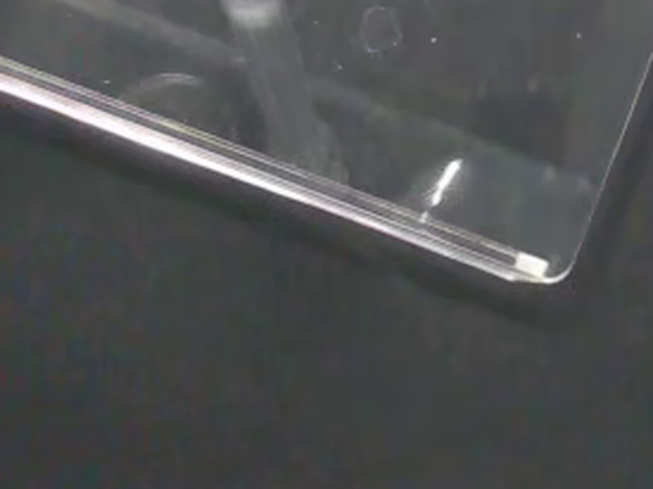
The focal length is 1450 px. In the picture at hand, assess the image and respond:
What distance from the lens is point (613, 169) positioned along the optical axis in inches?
12.92

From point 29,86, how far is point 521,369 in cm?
13.1

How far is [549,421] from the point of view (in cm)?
31.5

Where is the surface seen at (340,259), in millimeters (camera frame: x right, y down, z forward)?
(3, 3, 328)

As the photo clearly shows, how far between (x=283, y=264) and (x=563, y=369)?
6.7 centimetres

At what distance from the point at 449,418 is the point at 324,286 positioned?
4.1 centimetres

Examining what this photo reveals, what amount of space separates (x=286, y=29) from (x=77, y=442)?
0.105 metres

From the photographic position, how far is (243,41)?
0.344m

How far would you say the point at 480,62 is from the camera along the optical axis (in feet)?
1.107

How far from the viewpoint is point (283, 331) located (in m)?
0.325

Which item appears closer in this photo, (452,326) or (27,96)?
(452,326)

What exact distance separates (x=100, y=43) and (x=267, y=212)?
2.26 inches

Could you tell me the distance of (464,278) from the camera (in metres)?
0.325

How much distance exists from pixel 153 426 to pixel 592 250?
10.4 cm

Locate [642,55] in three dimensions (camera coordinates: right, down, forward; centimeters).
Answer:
(7.4, -4.5, 33.5)

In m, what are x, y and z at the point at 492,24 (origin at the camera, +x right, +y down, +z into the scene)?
(0.039, -0.052, 0.340)

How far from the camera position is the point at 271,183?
0.334 m

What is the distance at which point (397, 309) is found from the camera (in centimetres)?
32.4

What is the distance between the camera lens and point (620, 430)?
12.32 inches

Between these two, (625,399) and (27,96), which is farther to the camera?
(27,96)
